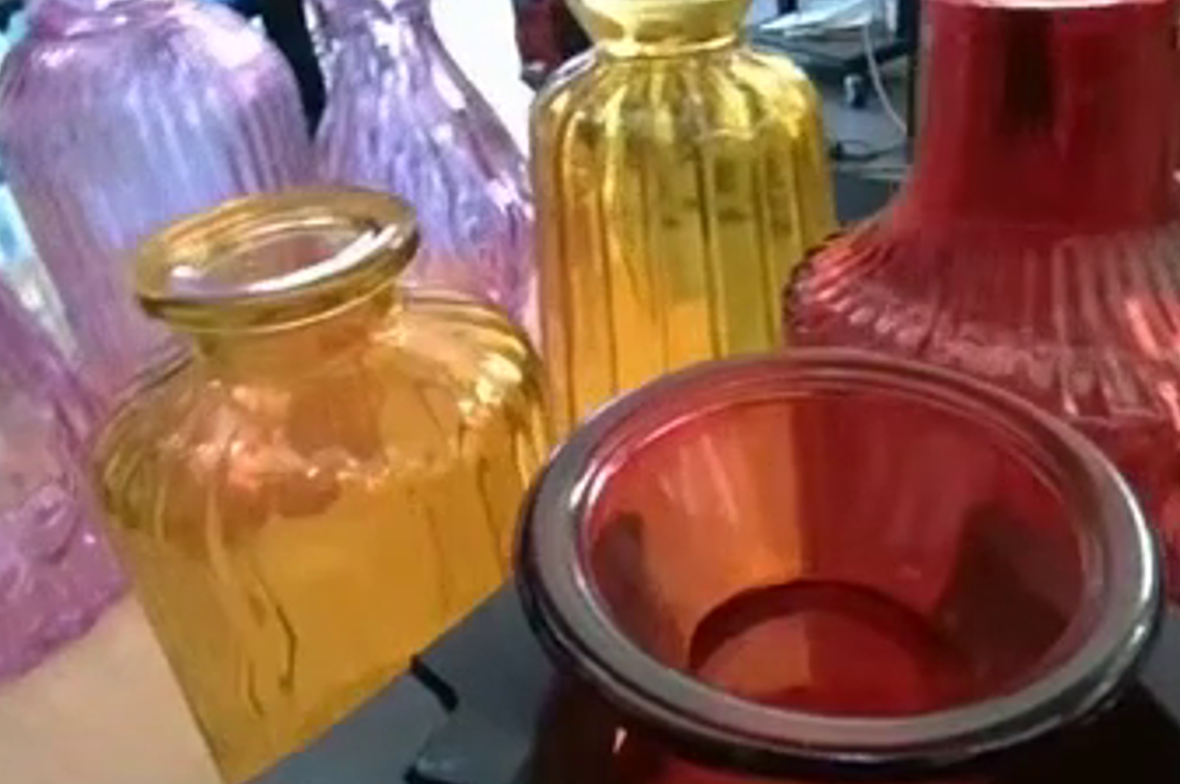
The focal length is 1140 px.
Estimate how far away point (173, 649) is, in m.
0.155
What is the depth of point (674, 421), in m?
0.090
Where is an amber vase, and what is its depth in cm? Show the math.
Position in the image: (313, 456)
Edge pixels: (118, 545), (530, 351)
Apparent span = √((530 - 118)² + (545 - 351)²) = 455 px
True span ≈ 5.9 cm
Depth = focal length · true span / apparent span = 1140 · 5.9 / 455 = 14.8 cm
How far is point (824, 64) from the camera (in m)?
3.376
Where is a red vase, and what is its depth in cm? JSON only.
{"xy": [845, 572], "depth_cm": 9.6}
